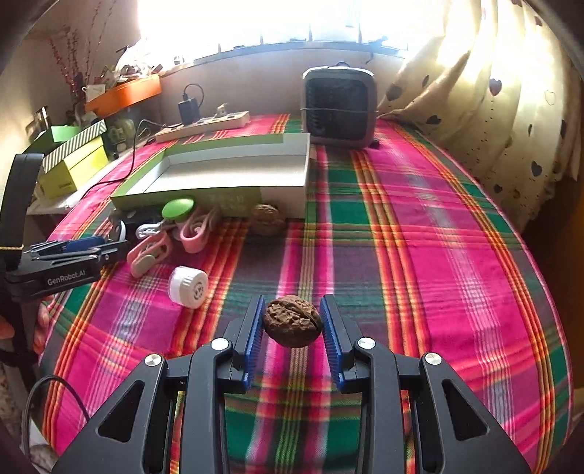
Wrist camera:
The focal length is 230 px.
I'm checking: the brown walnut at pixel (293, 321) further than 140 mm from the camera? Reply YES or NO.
NO
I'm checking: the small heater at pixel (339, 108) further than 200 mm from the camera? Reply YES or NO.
YES
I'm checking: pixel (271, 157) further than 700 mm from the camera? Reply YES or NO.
NO
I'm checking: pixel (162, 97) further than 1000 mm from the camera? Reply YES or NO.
NO
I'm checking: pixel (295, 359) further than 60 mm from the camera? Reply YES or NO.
YES
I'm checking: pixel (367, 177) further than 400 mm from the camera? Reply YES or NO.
NO
